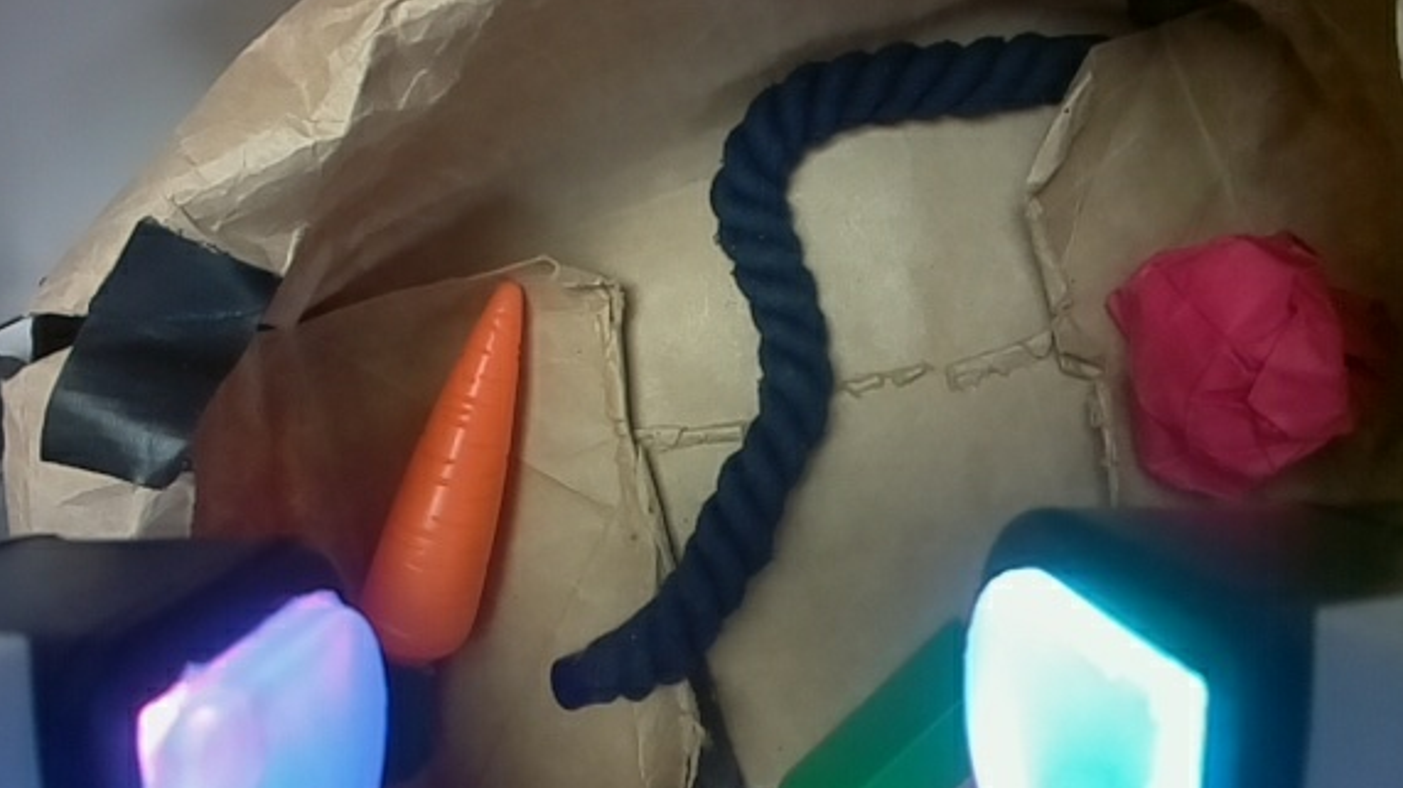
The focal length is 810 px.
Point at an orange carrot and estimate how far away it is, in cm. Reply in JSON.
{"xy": [450, 479], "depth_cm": 19.9}
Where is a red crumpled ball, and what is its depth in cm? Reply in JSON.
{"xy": [1237, 366], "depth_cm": 14.1}
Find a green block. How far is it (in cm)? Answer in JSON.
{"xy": [875, 784], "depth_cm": 16.9}
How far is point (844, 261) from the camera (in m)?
0.201
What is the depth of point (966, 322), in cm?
19.4
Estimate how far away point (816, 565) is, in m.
0.197
